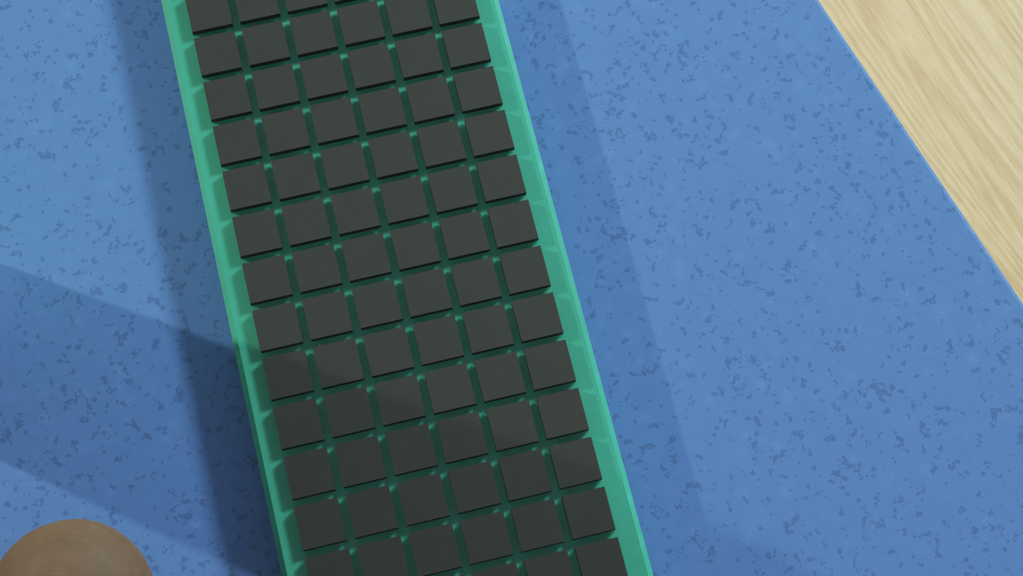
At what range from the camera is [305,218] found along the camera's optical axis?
2.267 feet

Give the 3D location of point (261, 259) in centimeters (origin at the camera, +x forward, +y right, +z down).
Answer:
(68.6, -9.4, -1.1)

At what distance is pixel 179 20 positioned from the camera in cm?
71.8

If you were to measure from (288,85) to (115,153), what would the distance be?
0.074 metres

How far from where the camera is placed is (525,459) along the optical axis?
2.183ft

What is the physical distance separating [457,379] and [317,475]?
0.062m

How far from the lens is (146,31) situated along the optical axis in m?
0.731

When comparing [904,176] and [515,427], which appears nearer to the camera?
[515,427]

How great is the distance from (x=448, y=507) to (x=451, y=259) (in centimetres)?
9.4

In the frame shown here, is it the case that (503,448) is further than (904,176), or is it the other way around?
(904,176)

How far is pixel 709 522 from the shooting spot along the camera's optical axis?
677 mm

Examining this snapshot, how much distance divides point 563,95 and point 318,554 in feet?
0.679

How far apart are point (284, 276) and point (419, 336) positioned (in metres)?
0.056

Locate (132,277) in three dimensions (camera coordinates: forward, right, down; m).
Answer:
(0.700, -0.145, -0.004)

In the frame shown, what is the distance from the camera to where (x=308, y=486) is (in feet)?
2.167

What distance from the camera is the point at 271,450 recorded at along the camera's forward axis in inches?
26.27

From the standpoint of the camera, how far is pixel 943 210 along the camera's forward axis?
2.349 feet

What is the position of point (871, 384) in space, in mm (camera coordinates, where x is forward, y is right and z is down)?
(694, 137, 37)

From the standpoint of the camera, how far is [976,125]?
59.70 inches

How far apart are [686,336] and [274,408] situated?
159 mm
